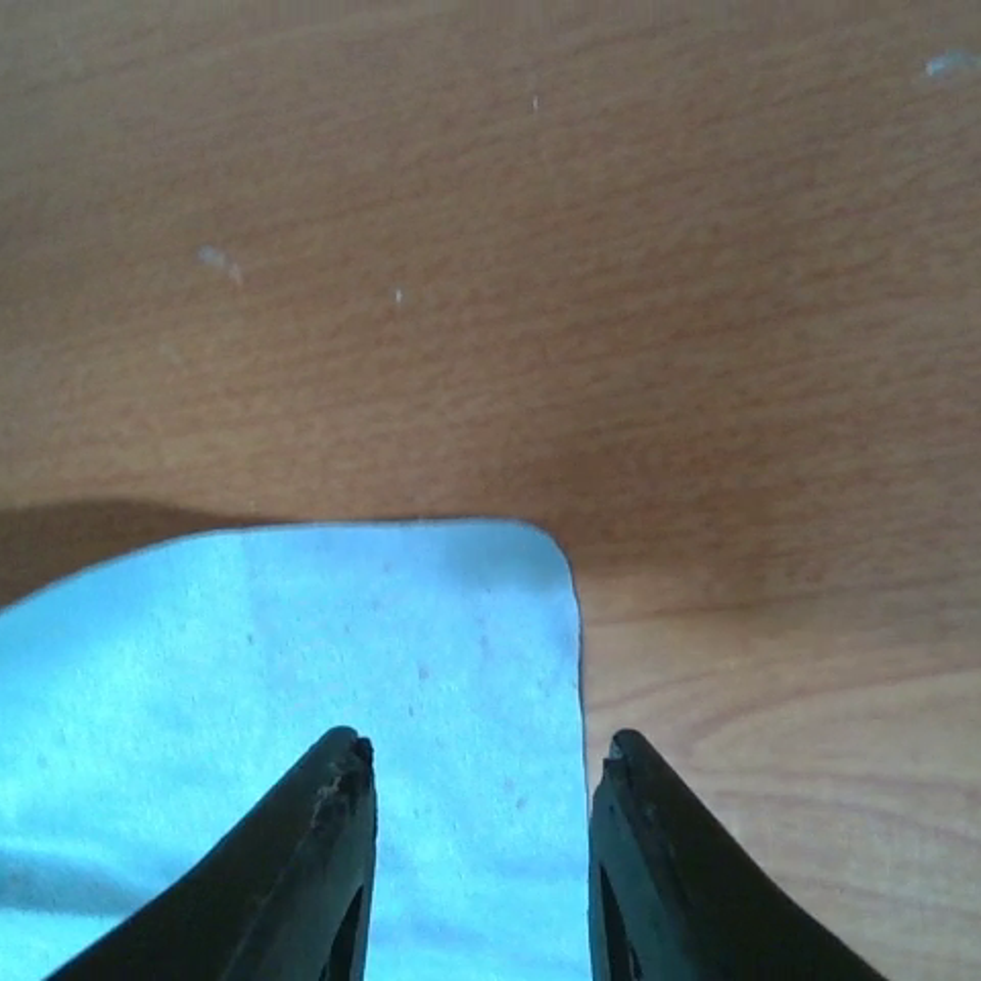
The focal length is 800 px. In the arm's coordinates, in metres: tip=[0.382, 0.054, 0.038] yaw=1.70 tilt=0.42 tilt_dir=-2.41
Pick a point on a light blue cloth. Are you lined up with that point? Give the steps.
Light blue cloth: at (50, 767)
Spot straight below the gripper: (532, 673)
Error right in the image ≈ -0.093 m
Error up in the image ≈ -0.026 m
Image right, in the arm's axes = (cos(yaw), sin(yaw)) = (cos(1.70), sin(1.70)) = (-0.129, 0.992)
Image up, in the arm's axes = (-sin(yaw), cos(yaw)) = (-0.992, -0.129)
Move = error right × image right + error up × image up = -0.093 × (-0.129, 0.992) + (-0.026) × (-0.992, -0.129) = (0.038, -0.089) m
Goal = tip + move = (0.382, 0.054) + (0.038, -0.089) = (0.420, -0.035) m
Length of the move = √(0.038² + (-0.089)²) = 0.097 m
Lined up (within 0.02 m)? 0.097 ≥ 0.02, so no
